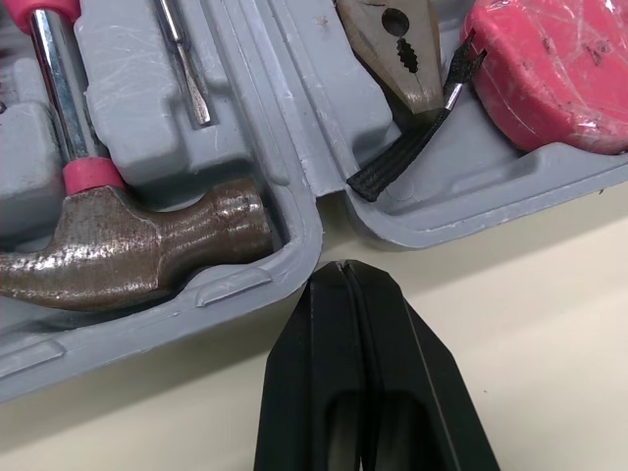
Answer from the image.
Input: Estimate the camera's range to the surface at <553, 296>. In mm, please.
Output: ~103 mm
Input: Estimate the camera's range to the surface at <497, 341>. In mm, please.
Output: ~99 mm
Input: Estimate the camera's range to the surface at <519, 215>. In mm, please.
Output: ~87 mm
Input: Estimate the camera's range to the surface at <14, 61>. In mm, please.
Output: ~96 mm
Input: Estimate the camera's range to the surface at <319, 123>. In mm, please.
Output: ~91 mm
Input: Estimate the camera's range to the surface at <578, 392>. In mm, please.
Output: ~98 mm
